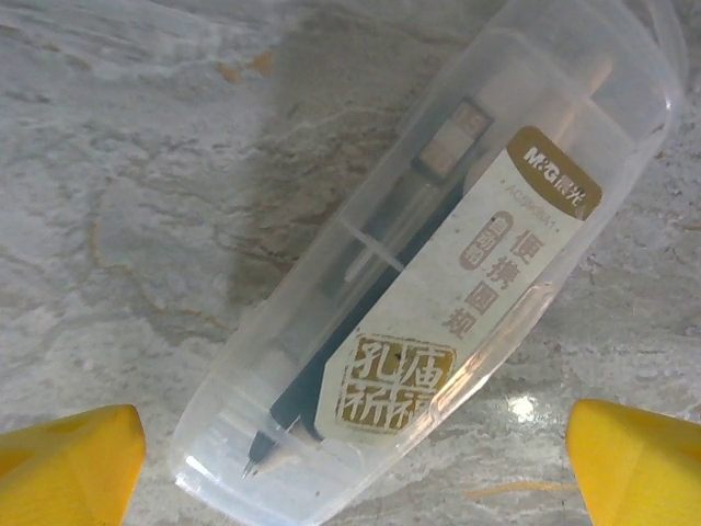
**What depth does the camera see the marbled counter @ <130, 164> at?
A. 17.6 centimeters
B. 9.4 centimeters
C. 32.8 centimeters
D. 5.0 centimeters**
B. 9.4 centimeters

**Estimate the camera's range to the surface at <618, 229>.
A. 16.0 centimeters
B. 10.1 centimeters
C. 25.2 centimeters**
B. 10.1 centimeters

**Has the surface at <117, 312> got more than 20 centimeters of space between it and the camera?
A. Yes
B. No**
B. No

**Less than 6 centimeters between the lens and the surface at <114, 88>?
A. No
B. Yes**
A. No

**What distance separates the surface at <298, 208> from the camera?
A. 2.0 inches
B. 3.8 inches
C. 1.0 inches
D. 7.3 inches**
B. 3.8 inches

